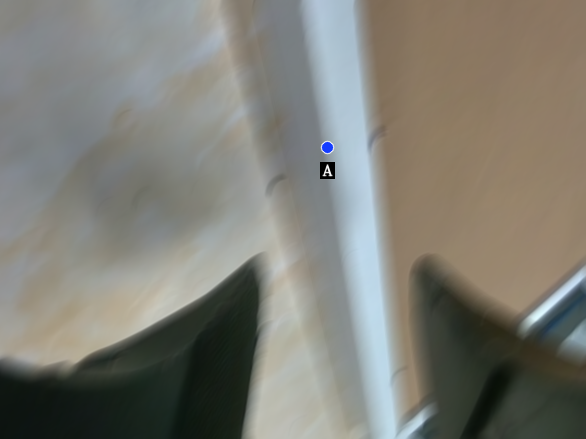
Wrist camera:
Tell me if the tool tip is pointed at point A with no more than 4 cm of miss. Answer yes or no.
yes

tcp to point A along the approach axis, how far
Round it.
3 cm

